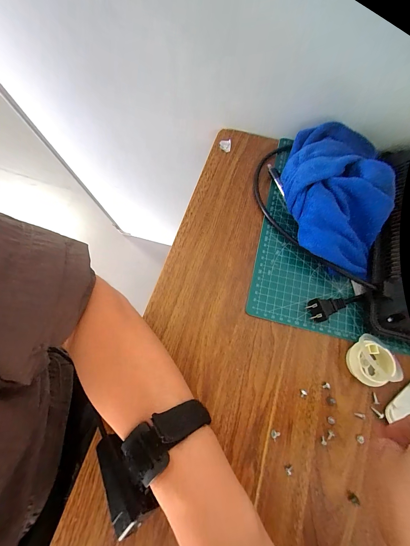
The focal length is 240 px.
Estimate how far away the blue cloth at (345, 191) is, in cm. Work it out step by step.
Endpoints: (339, 123), (339, 267)
Actual size ≈ 19.0 cm
Apparent size = 267 - 123 = 144 px
Distance = focal length × actual size / apparent size = 240 × 19.0 / 144 = 31.7 cm
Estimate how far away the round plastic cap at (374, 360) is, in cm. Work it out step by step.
Endpoints: (359, 337), (402, 380)
Actual size ≈ 6.9 cm
Apparent size = √((402 - 359)² + (380 - 337)²) = 61 px
Distance = focal length × actual size / apparent size = 240 × 6.9 / 61 = 27.1 cm
